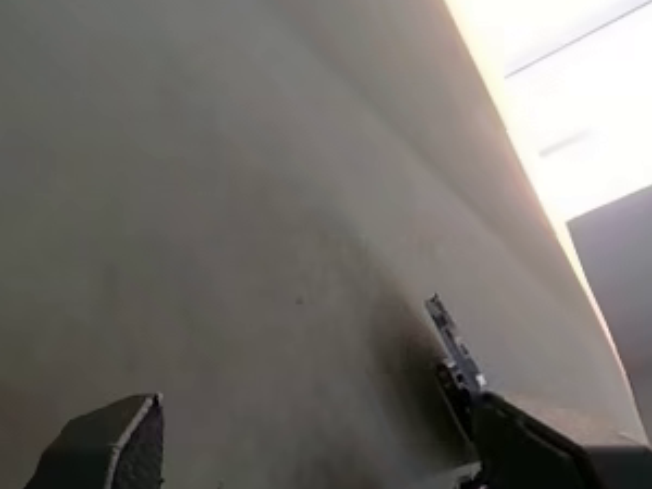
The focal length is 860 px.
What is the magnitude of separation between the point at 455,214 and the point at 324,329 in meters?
0.213

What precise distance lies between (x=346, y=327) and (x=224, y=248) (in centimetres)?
5.9

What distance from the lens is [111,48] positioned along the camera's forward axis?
188 millimetres

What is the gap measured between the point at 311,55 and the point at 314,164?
0.072 metres

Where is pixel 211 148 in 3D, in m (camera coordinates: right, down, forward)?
(-0.028, -0.023, 0.212)

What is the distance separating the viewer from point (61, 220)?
0.142 m

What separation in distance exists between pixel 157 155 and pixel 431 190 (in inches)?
9.19

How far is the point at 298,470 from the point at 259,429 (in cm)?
1.4

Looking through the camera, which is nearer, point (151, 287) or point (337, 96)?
point (151, 287)

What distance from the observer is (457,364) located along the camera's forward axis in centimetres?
26.7

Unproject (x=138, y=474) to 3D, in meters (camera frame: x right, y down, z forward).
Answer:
(-0.021, 0.026, 0.093)

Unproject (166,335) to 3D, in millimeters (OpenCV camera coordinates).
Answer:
(-29, 17, 155)

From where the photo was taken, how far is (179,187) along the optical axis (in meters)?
0.186

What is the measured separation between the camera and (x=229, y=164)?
218 mm

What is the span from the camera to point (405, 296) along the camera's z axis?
302mm

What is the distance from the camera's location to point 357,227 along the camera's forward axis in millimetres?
289

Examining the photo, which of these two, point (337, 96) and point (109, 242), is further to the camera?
point (337, 96)

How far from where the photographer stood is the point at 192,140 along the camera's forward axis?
8.01 inches

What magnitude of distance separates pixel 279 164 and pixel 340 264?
0.114ft

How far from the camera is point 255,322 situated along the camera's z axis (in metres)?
0.190
